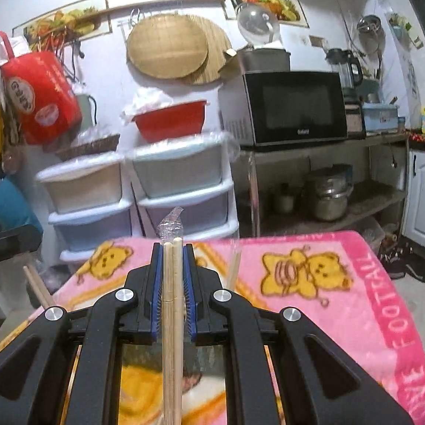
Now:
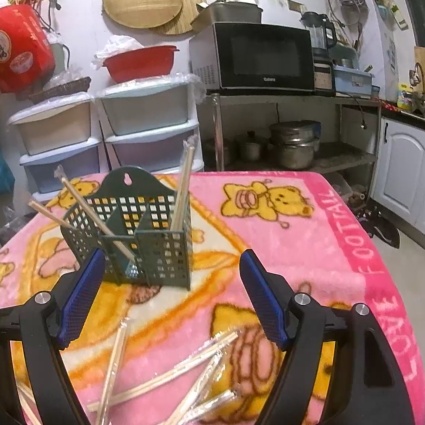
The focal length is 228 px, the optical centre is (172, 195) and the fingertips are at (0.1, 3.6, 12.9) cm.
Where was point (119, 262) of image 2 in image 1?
[156, 351]
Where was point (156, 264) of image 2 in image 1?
[196, 354]
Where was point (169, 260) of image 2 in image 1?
[211, 351]
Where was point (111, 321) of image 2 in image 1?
[151, 409]
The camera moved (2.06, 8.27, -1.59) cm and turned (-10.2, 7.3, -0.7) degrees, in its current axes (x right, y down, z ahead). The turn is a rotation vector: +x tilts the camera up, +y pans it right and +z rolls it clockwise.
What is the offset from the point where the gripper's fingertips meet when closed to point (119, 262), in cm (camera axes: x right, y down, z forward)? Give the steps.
Match in image 1: (156, 351)
Lens distortion: too large to triangulate
Depth ≈ 31.0 cm
Right of the camera ≈ -7.5 cm
Down from the camera ≈ 9.7 cm
Offset = (right, down, depth) - fingertips = (-7.5, 9.7, 31.0) - (0.1, 3.6, 12.9) = (-7.6, 6.1, 18.1) cm
Would the fingertips close on that exact spot? no
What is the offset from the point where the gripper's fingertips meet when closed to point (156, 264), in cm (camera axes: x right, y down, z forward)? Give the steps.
Match in image 1: (196, 354)
Lens distortion: too large to triangulate
Depth ≈ 29.6 cm
Right of the camera ≈ -2.2 cm
Down from the camera ≈ 9.3 cm
Offset = (right, down, depth) - fingertips = (-2.2, 9.3, 29.6) - (0.1, 3.6, 12.9) = (-2.3, 5.7, 16.7) cm
Would the fingertips close on that exact spot? no
